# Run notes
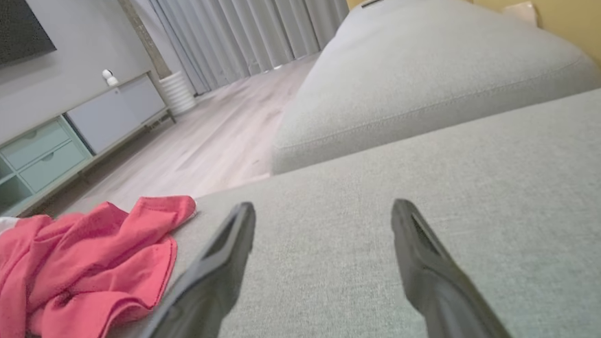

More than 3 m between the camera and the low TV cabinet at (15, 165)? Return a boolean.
False
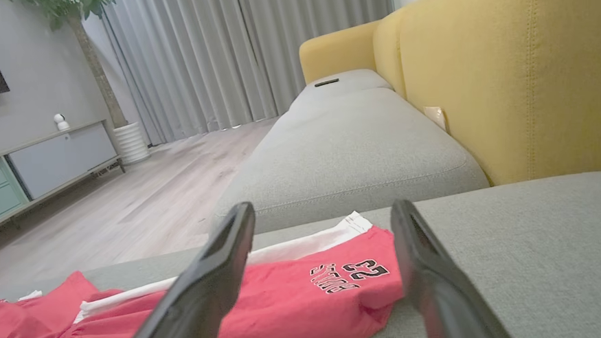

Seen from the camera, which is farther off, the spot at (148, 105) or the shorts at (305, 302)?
The spot at (148, 105).
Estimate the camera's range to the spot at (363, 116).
1.014 m.
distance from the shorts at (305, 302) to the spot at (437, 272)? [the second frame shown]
0.181 m.
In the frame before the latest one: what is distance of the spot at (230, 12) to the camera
3.611 m.
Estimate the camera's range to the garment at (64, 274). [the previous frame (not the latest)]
0.305 m.
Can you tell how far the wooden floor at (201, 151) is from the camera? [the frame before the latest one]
2.040 m.
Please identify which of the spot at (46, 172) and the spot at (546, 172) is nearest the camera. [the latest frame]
The spot at (546, 172).
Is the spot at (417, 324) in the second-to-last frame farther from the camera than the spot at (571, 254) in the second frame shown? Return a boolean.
False
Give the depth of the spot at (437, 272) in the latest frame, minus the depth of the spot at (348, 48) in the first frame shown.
-0.893 m.
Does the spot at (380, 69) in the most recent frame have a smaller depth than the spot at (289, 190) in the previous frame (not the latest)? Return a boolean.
False
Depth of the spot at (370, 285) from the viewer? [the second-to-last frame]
0.198 m.
